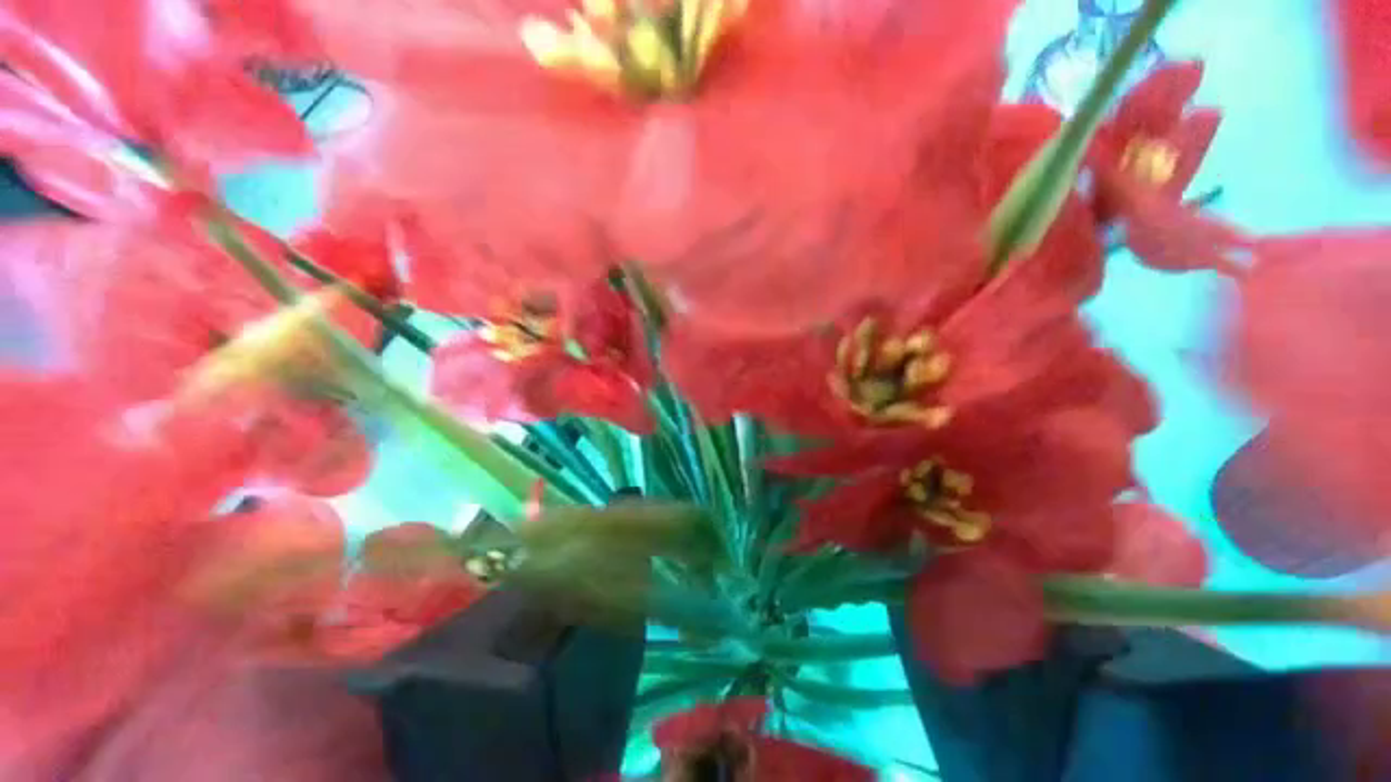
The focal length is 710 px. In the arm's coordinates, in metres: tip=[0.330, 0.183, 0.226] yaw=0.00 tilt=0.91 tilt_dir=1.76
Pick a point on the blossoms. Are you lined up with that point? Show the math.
Blossoms: at (913, 370)
Spot straight below the gripper: (766, 520)
Offset right in the picture ≈ 0.022 m
Offset up in the picture ≈ 0.002 m
Picture right, in the arm's axes = (cos(yaw), sin(yaw)) = (cos(0.00), sin(0.00)) = (1.000, 0.000)
Picture up, in the arm's axes = (-sin(yaw), cos(yaw)) = (0.000, 1.000)
Move = offset right · picture right + offset up · picture up = 0.022 · (1.000, 0.000) + 0.002 · (0.000, 1.000) = (0.022, 0.002) m
Target = tip + move = (0.330, 0.183) + (0.022, 0.002) = (0.352, 0.185) m
Length of the move = √(0.022² + 0.002²) = 0.022 m
Lined up (within 0.02 m)? 0.022 ≥ 0.02, so no
